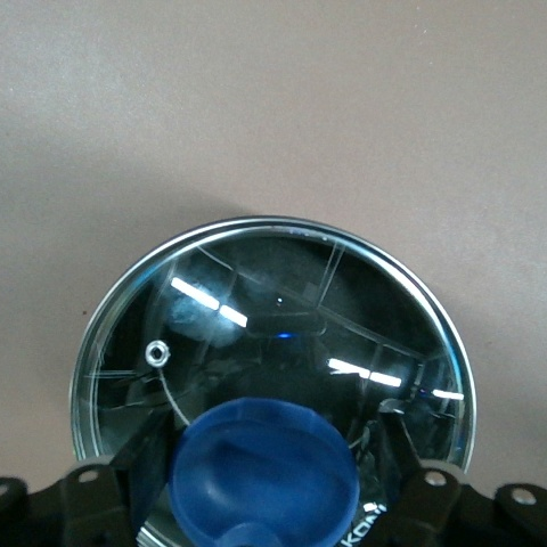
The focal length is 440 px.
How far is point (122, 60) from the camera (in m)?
0.248
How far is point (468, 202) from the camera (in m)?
0.255
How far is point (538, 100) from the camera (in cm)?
24.8
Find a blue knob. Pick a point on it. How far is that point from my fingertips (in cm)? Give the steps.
Where the fingertips would meet: at (276, 445), depth: about 16.4 cm
Blue knob: at (266, 462), depth: about 14.1 cm
Forward = object depth - fingertip depth = 14.1 - 16.4 = -2.3 cm
Right of the fingertips: about -0.2 cm
Down from the fingertips: about -0.3 cm
Straight-line distance = sqrt(forward^2 + right^2 + down^2) = sqrt((-2.3)^2 + (-0.2)^2 + (-0.3)^2) = 2.3 cm
